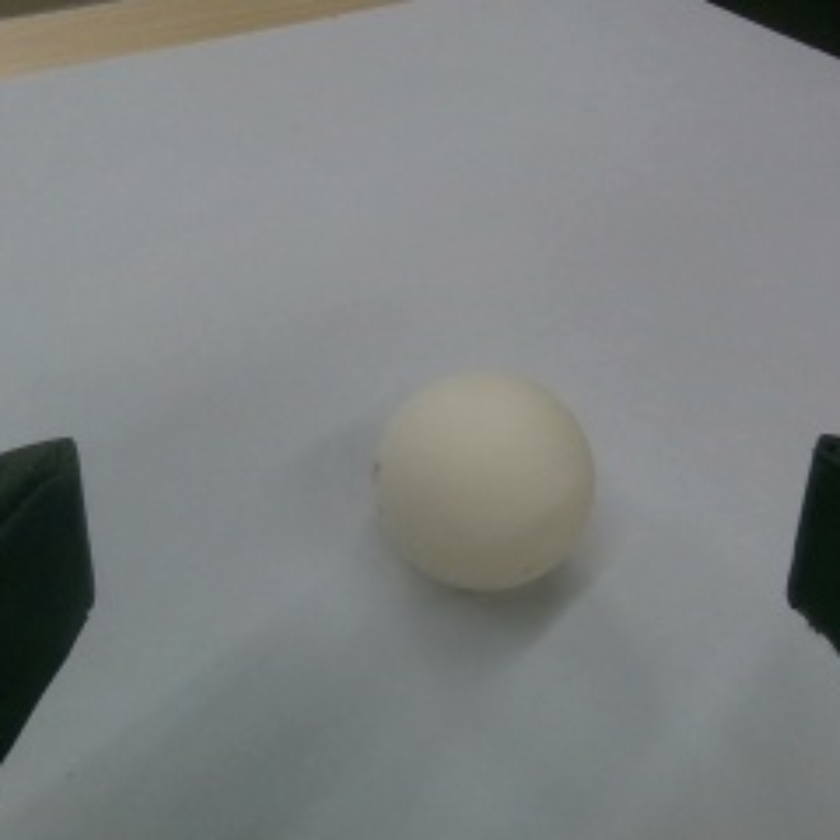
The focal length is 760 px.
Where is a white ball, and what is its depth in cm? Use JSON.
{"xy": [488, 453], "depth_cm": 12.5}
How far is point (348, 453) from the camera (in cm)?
16.7
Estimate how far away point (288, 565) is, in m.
0.147
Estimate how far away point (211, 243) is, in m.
0.212
